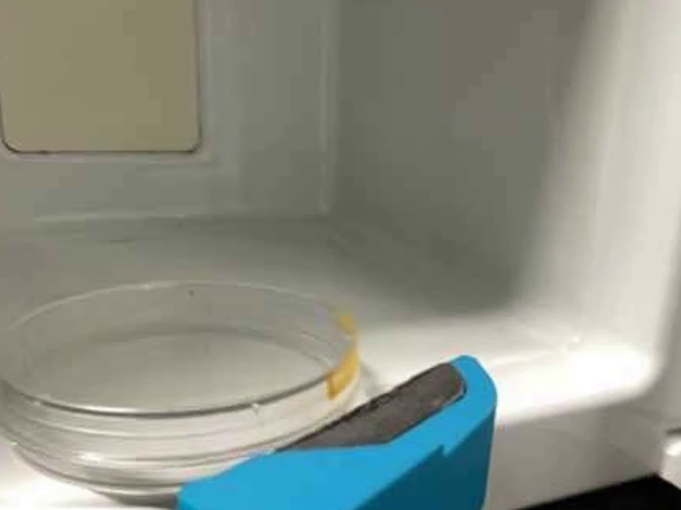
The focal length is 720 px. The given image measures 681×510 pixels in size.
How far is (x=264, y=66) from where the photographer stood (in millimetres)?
407

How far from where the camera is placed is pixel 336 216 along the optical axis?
0.43m

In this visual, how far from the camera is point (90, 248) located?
0.36m

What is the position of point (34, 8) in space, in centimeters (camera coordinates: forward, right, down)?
(36.5, -14.9, -12.0)

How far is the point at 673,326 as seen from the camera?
0.21 metres

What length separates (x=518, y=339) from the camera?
248 millimetres

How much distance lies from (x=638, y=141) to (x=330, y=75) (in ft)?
0.76

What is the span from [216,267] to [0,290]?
8.9 centimetres

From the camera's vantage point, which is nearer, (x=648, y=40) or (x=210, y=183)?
(x=648, y=40)

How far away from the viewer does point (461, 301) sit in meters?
0.28

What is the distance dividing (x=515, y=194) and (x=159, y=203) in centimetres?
21.5

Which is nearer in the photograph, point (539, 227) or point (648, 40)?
point (648, 40)

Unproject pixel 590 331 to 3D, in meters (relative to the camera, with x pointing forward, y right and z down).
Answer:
(0.240, 0.084, 0.026)

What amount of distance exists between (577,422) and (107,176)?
0.29 meters

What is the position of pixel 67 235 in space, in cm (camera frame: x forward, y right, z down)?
(38.1, -14.1, -1.0)

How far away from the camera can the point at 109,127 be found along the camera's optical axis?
0.39 meters

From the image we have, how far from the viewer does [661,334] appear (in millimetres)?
216

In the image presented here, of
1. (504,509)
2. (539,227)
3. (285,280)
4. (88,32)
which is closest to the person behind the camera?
(504,509)

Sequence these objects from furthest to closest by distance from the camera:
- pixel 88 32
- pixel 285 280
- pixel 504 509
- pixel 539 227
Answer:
pixel 88 32 > pixel 285 280 > pixel 539 227 > pixel 504 509

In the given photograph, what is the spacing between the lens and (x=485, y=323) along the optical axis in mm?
263

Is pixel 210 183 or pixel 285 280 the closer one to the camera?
pixel 285 280

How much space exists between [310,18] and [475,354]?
0.24 m

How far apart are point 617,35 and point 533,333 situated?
0.10m
